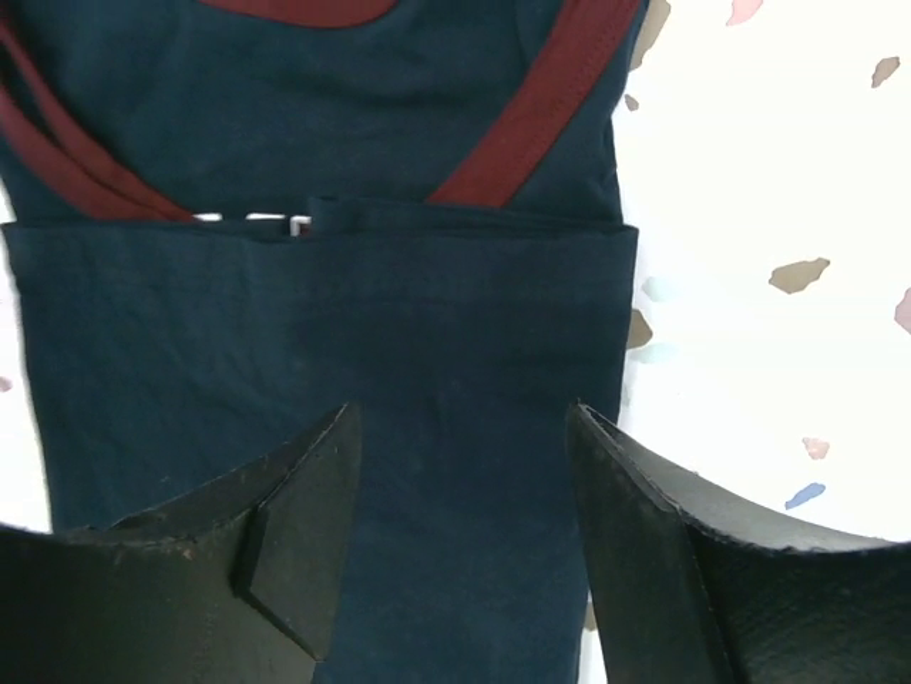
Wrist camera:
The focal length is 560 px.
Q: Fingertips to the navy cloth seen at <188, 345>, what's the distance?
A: 5.7 inches
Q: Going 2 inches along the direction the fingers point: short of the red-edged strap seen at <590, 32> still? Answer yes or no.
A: Yes
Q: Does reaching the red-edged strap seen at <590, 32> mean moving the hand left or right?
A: Right
